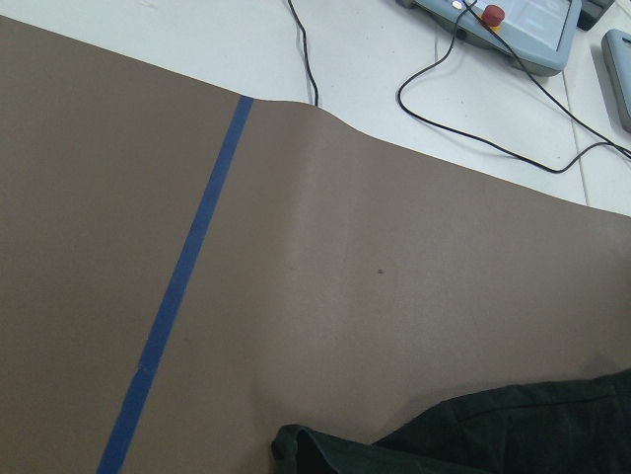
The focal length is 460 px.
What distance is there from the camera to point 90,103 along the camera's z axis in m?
0.310

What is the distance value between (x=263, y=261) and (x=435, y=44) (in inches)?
19.16

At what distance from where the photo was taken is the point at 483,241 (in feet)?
1.118

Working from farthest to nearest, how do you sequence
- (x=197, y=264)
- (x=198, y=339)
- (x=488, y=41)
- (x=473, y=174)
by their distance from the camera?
(x=488, y=41) → (x=473, y=174) → (x=197, y=264) → (x=198, y=339)

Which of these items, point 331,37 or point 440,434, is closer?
point 440,434

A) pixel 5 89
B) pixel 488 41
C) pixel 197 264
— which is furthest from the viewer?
pixel 488 41

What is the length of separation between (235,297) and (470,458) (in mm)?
160

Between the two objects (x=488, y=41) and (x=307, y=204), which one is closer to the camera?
(x=307, y=204)

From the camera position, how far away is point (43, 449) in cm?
21.0

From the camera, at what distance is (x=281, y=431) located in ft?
0.790

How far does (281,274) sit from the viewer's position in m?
0.285

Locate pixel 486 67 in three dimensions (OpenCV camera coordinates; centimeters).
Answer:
(23.7, -23.9, 63.6)

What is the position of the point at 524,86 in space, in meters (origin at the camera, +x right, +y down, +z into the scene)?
(0.290, -0.213, 0.638)

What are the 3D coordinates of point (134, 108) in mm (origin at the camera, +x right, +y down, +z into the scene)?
(-126, -91, 317)

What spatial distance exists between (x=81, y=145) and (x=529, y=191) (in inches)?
13.35

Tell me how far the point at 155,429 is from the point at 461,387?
0.177 meters

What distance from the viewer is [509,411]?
0.273 metres

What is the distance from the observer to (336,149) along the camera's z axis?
347 mm

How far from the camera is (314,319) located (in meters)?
0.276

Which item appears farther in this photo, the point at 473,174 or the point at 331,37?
the point at 331,37

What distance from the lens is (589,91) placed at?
0.677 m

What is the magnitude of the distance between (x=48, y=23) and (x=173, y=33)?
124mm

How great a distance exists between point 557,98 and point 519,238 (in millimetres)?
402
